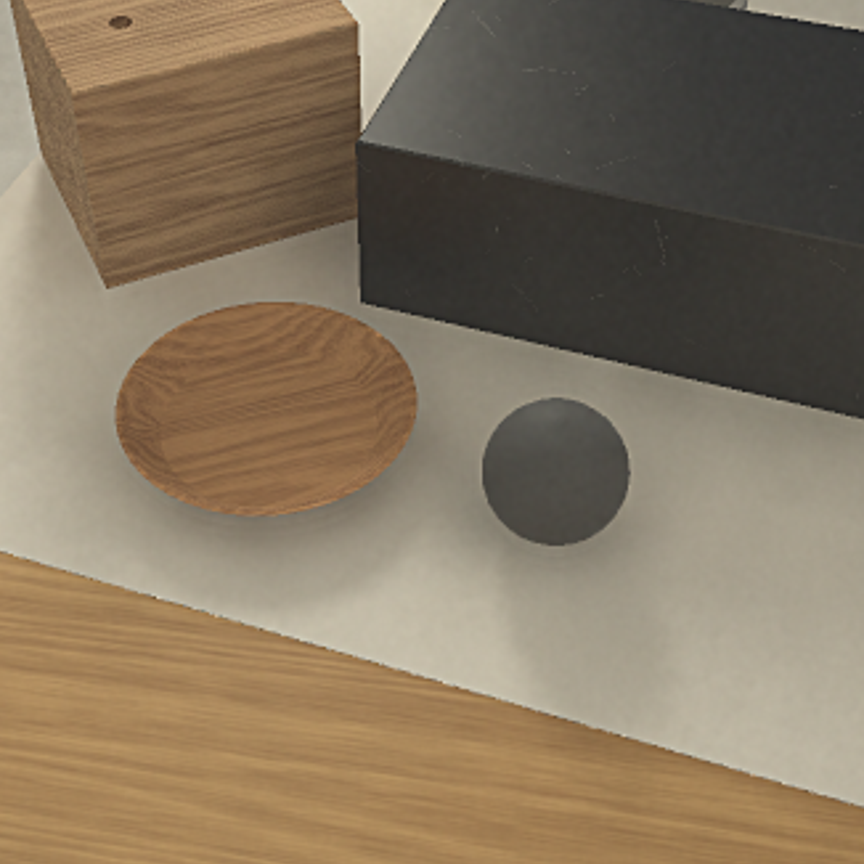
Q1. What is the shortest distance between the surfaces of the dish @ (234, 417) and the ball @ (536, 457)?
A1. ~24 mm

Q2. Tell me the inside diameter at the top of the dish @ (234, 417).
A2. ~84 mm

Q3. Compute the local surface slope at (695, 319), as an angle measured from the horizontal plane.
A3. ~90°

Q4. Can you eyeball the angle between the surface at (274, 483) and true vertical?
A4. ~90°

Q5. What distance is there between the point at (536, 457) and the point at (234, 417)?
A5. ~102 mm

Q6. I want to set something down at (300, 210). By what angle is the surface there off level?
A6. ~90°

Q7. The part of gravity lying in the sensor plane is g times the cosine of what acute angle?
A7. ~46°

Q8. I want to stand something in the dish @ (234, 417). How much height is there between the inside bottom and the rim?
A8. ~10 mm

